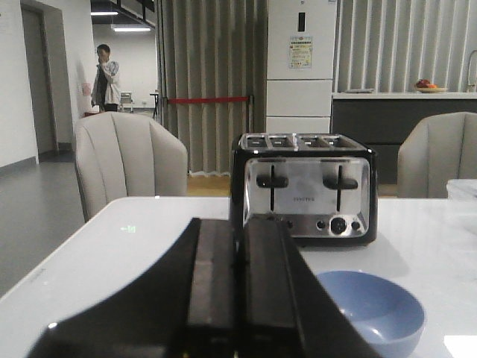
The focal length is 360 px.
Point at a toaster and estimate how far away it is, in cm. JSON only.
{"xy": [311, 182], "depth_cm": 62.4}
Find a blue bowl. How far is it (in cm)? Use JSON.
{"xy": [384, 313], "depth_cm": 43.5}
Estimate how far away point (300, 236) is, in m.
0.63
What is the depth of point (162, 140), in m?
1.64
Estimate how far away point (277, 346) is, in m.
0.07
